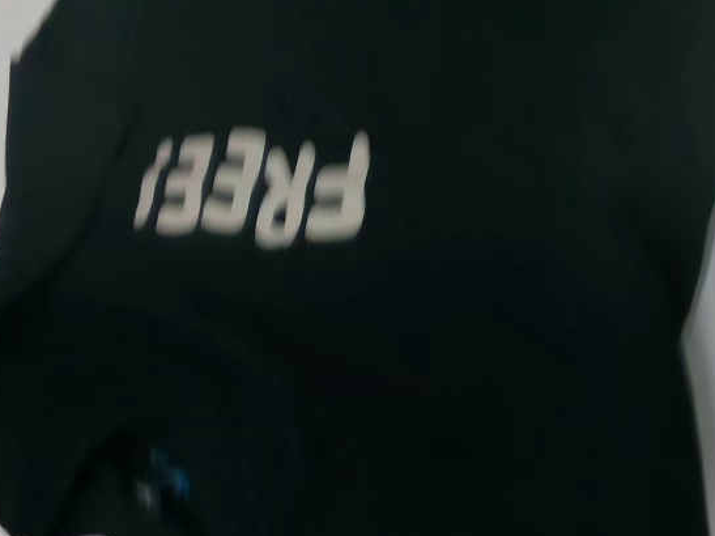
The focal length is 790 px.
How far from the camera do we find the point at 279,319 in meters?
0.37

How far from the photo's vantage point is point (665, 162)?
27.8 centimetres

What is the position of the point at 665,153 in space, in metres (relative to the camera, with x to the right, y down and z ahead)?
(0.107, -0.040, 0.279)

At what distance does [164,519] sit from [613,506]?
220mm

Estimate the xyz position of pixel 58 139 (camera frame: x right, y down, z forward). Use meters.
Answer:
(-0.207, -0.089, 0.551)

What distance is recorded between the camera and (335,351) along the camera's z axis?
1.136 ft

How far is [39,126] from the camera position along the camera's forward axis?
57.1 cm

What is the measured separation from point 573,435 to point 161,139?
315mm

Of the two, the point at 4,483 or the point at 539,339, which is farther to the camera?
the point at 4,483

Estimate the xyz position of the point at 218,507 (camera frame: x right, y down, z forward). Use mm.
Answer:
(-63, 109, 362)

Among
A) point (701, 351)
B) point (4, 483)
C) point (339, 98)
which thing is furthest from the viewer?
point (4, 483)

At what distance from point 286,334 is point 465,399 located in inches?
3.97

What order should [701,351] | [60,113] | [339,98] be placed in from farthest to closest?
[60,113], [339,98], [701,351]

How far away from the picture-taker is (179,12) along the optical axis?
0.51 meters

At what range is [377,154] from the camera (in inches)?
14.39

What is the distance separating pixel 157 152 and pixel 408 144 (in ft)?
0.62

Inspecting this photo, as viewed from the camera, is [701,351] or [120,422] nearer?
[701,351]

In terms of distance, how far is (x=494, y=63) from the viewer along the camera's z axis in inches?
13.38

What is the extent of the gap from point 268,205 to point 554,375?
0.18 m

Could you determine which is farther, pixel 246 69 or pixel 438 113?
pixel 246 69

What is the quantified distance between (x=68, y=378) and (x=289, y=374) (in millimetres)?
171

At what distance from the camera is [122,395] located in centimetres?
42.6

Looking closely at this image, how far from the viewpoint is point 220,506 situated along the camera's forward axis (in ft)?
1.19
